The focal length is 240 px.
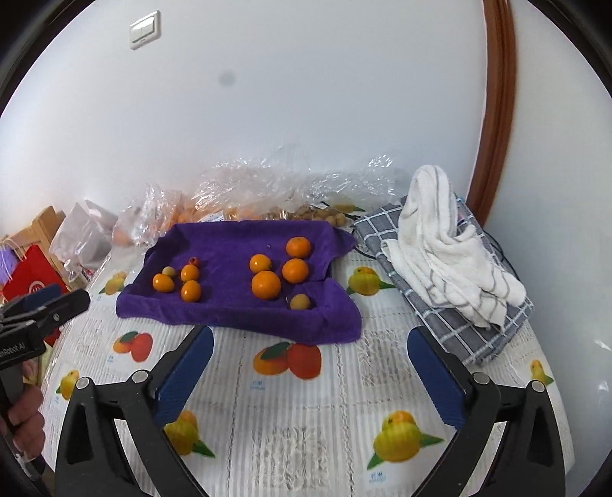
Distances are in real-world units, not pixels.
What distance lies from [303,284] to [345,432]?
0.713ft

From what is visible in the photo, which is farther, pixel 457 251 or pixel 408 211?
pixel 408 211

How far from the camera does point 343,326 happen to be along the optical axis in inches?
11.13

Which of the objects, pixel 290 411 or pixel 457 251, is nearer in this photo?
pixel 290 411

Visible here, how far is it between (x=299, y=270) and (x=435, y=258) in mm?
198

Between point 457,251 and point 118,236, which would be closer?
point 457,251

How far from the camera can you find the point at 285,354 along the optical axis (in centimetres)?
27.5

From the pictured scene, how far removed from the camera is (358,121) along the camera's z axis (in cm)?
42.4

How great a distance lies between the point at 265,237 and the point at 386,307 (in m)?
0.253

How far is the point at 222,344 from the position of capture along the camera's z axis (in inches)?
11.18

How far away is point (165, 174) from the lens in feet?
1.596

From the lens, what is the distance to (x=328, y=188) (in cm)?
40.2

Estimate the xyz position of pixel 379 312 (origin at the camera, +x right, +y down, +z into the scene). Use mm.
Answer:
(98, 75, 317)

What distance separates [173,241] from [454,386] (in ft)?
1.588

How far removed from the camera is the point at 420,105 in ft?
1.266

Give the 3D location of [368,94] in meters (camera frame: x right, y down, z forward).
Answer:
(0.118, -0.334, 0.382)

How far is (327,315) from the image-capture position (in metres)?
0.276
